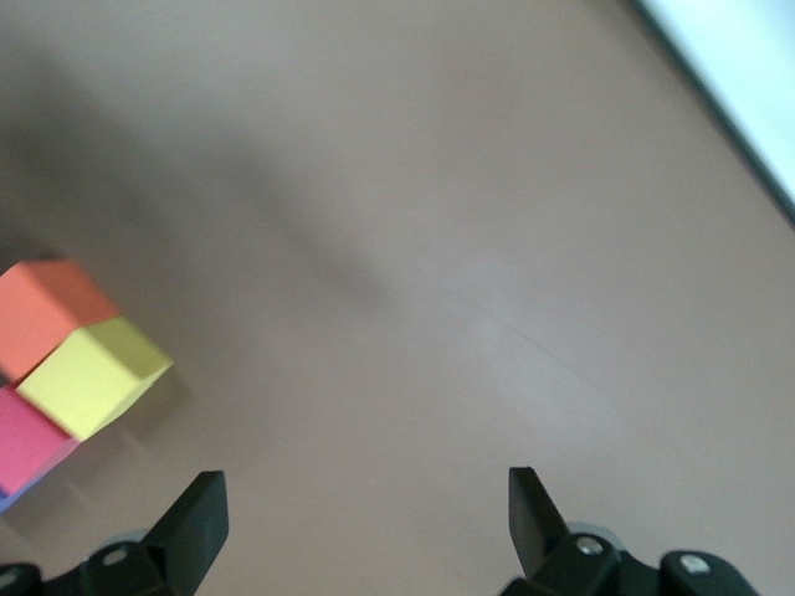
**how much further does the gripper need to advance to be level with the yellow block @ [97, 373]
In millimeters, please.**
182 mm in the pointing direction.

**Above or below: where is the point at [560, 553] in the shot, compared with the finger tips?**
The point at [560, 553] appears below the finger tips in the shot.

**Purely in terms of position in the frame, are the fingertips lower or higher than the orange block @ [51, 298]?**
The fingertips are lower in the frame.

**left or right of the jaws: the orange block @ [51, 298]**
The answer is left.

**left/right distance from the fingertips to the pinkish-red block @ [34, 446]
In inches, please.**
Close to 10.0 in left.

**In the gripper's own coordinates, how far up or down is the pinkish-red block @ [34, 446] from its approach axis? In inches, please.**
The TCP, moving up or down in the gripper's frame to center on the pinkish-red block @ [34, 446], needs to go 2.7 in down.

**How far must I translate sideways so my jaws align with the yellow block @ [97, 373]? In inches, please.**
8.1 in left to line up with the yellow block @ [97, 373].

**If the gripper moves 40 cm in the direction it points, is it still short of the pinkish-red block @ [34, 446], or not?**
Nope

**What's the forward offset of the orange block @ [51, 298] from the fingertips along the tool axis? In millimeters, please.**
That'd be 185 mm.

